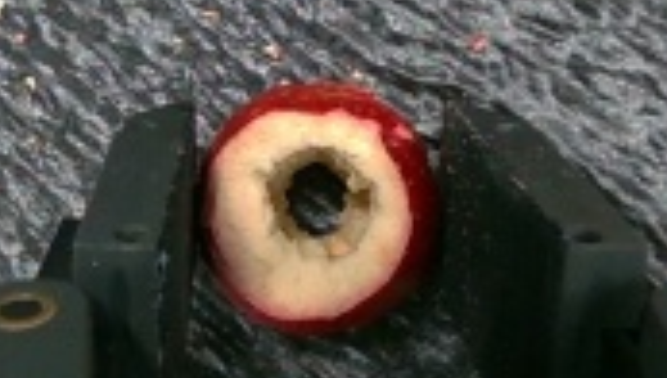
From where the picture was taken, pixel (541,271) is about 7.5 cm away.
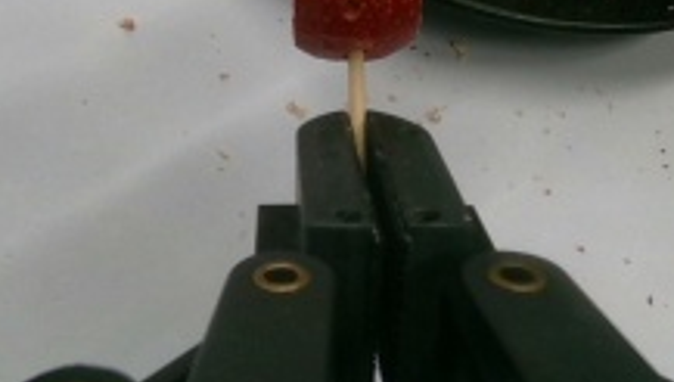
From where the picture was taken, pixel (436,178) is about 8.7 cm away.
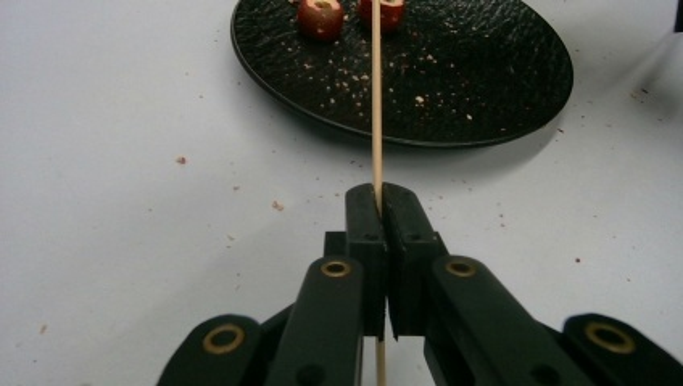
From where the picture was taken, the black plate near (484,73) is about 21.7 cm away.
